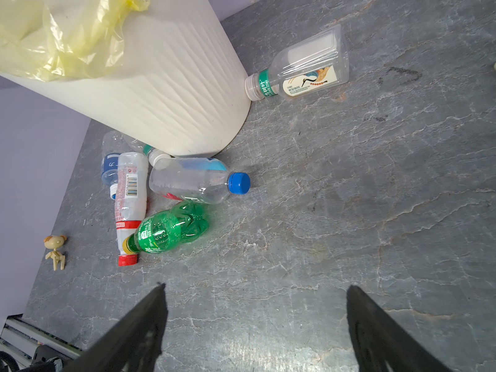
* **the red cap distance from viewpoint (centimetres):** 38.4
